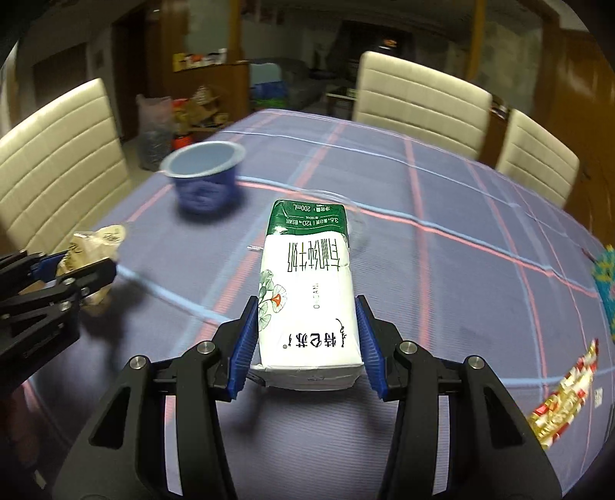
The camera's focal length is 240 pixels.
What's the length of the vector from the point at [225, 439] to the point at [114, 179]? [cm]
65.4 cm
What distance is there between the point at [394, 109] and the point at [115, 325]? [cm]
70.7 cm
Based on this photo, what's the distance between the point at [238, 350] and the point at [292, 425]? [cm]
7.5 cm
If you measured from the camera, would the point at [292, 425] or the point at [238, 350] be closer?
The point at [238, 350]
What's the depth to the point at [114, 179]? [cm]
45.6 cm
